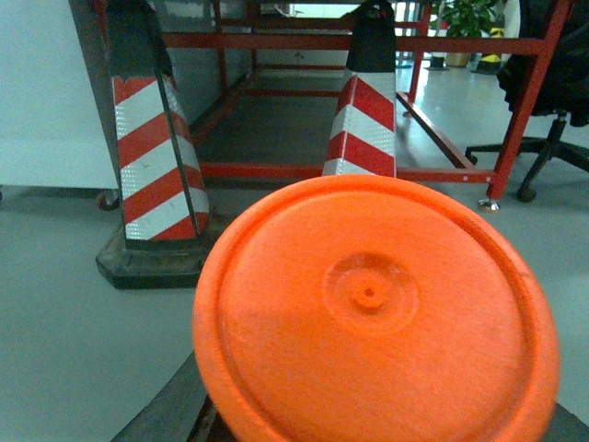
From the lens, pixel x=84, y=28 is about 104 centimeters away.
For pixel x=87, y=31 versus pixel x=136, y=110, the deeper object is pixel x=87, y=31.
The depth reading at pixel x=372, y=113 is 90 centimeters.
